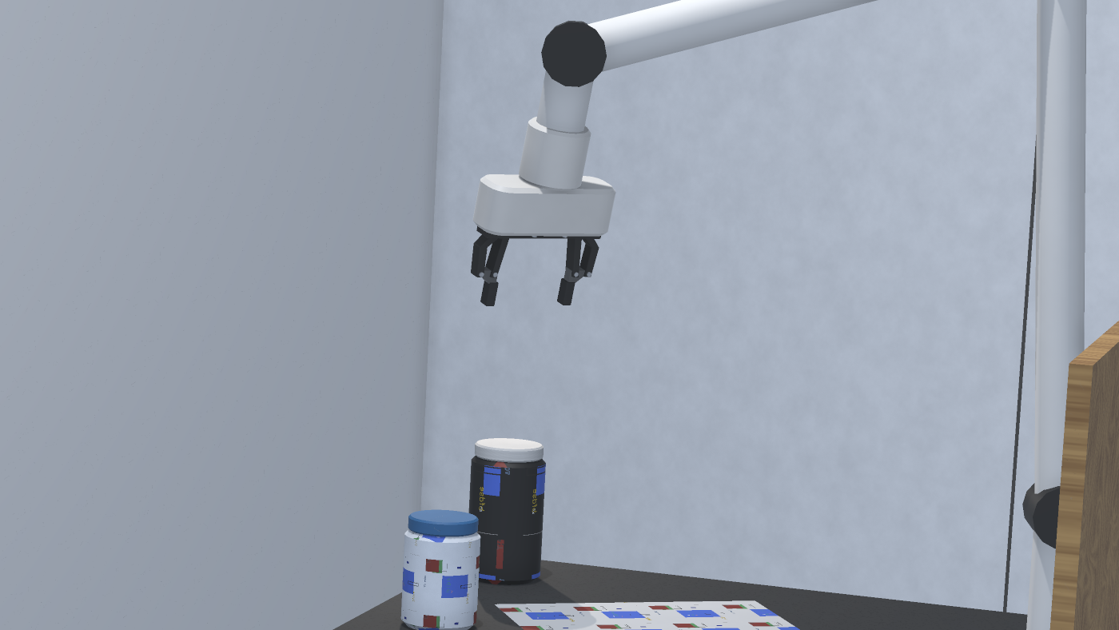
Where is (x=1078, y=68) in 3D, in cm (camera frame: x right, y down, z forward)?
(49.1, -23.3, 278.5)

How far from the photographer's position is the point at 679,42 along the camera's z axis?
108.18 inches

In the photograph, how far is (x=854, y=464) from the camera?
18.982 ft

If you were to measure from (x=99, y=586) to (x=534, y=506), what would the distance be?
2.743 m

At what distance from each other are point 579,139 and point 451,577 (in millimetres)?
511

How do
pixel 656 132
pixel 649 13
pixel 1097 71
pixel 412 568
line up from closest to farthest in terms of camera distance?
pixel 649 13 < pixel 412 568 < pixel 1097 71 < pixel 656 132

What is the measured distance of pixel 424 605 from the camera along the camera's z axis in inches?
118.28

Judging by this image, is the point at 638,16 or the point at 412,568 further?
the point at 412,568

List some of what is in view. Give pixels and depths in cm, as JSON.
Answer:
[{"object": "jar", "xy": [440, 571], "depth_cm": 299.7}]

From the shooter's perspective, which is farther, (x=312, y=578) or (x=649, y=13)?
(x=312, y=578)

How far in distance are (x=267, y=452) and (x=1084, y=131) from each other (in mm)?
3559

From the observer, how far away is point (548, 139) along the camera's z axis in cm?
275.3

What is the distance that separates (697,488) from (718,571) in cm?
17.4

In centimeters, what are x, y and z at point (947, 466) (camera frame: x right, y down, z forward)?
(74.4, 29.0, 564.8)

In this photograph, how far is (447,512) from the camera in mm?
3053

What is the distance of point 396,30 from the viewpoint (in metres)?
6.304

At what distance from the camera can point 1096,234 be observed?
5.412 meters

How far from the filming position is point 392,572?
6.491m
